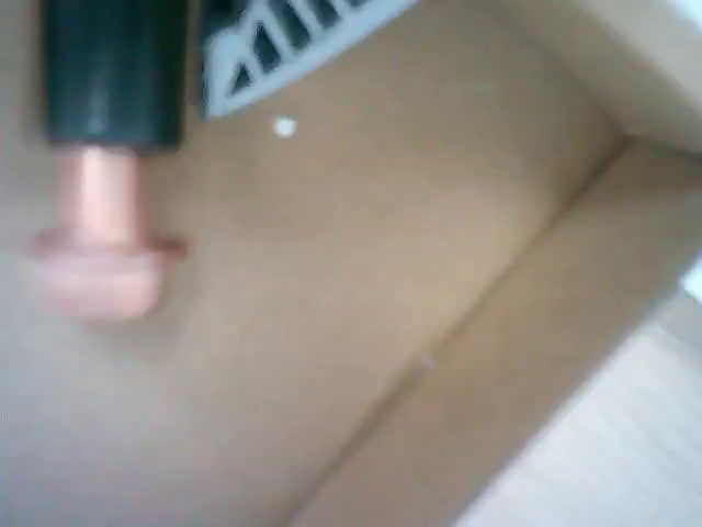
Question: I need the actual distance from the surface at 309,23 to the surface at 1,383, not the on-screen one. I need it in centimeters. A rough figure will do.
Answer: 14 cm.

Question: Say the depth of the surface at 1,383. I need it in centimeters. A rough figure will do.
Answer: 14 cm.

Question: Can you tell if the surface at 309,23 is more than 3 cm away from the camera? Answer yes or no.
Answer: Yes.

